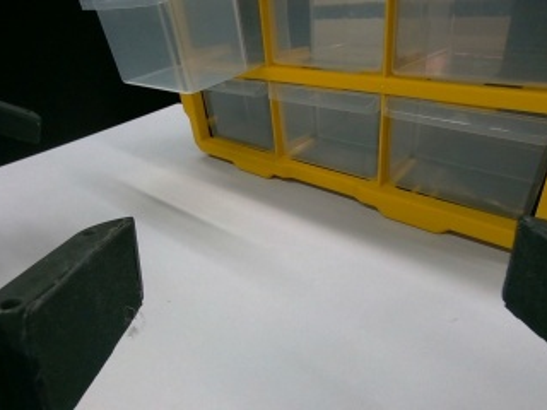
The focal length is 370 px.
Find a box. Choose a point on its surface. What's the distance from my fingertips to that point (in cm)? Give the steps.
Where the fingertips would meet: pixel (317, 226), depth: about 11.2 cm
Box: pixel (183, 43), depth: about 29.2 cm
Forward = object depth - fingertip depth = 29.2 - 11.2 = 18.0 cm
Right of the fingertips: about -9.1 cm
Down from the fingertips: about -13.4 cm
Distance = sqrt(forward^2 + right^2 + down^2) = sqrt(18.0^2 + (-9.1)^2 + (-13.4)^2) = 24.2 cm
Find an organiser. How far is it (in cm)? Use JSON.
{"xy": [428, 123], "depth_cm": 26.7}
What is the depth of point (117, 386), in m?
0.213
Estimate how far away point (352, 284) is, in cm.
26.4
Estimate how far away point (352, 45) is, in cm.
29.2
